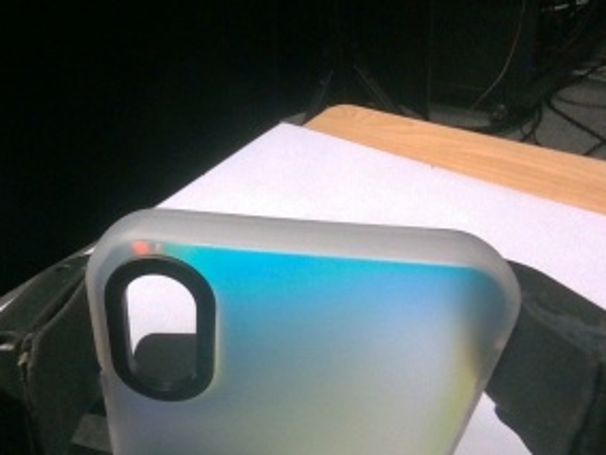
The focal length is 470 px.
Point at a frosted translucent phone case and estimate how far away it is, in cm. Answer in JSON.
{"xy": [357, 315], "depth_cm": 7.2}
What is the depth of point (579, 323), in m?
0.069
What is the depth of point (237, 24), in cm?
123.3
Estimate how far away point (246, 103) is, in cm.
135.2
